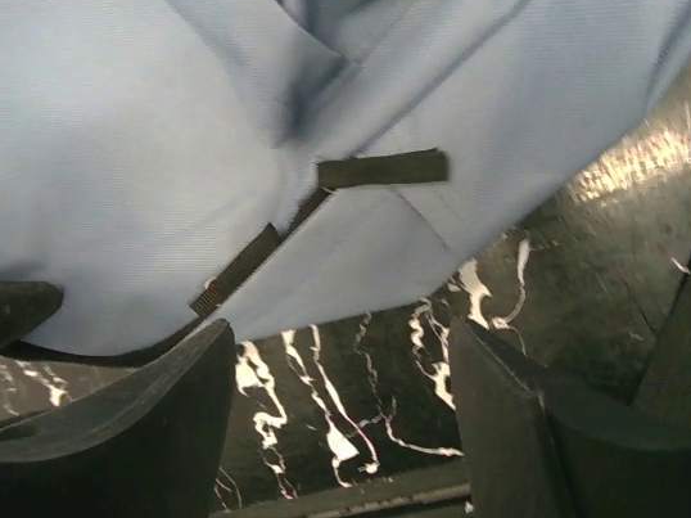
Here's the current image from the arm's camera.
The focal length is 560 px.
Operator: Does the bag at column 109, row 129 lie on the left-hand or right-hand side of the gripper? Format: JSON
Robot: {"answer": "left"}
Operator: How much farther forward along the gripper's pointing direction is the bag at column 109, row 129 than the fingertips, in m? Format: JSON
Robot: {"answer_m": 0.107}
